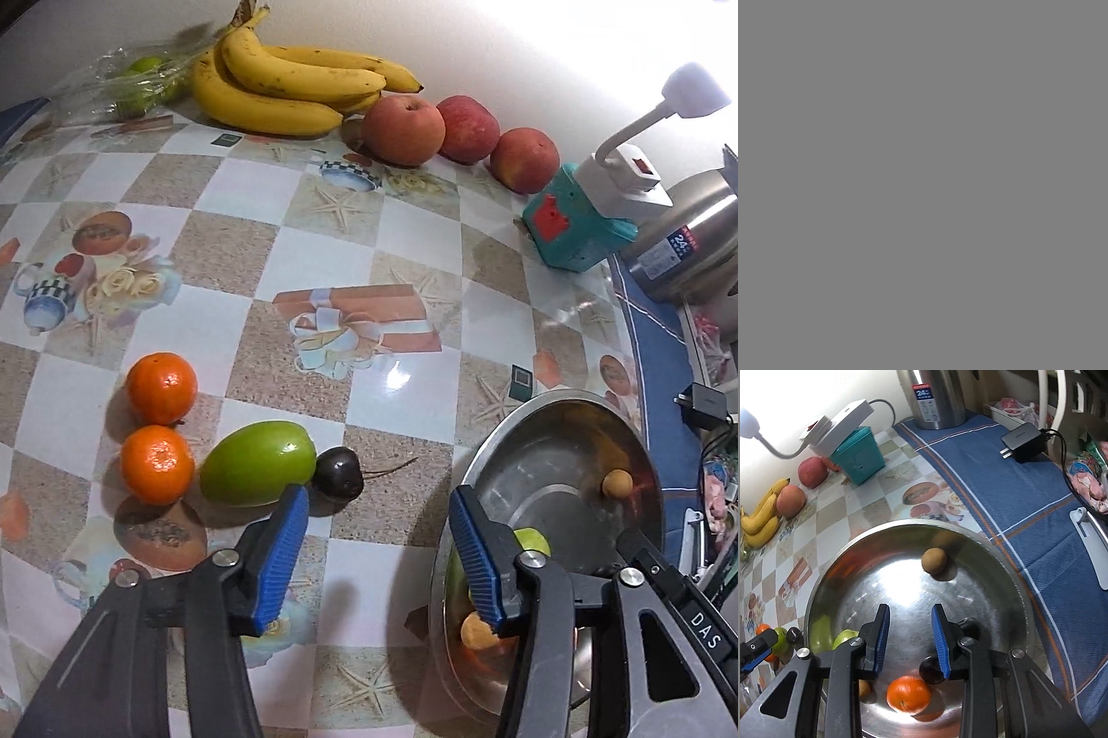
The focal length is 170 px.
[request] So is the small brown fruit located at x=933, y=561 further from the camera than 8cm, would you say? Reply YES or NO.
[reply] YES
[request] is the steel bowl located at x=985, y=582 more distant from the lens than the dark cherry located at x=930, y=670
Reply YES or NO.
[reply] YES
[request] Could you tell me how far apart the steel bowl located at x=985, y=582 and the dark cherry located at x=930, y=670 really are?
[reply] about 9.5cm
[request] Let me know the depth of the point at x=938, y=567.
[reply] about 16.8cm
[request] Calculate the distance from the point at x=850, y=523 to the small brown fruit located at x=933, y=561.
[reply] about 15.1cm
